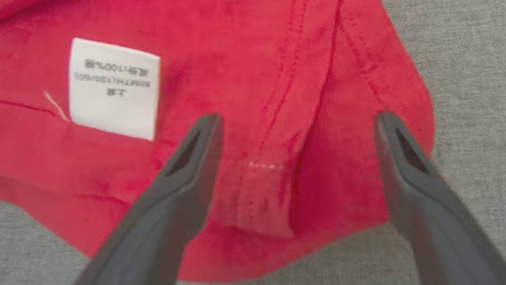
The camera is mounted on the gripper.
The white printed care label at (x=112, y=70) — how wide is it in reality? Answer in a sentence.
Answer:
The white printed care label at (x=112, y=70) is roughly 1.3 inches across.
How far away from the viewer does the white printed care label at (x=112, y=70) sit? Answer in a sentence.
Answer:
From the look of it, the white printed care label at (x=112, y=70) is 5.2 inches from the camera.
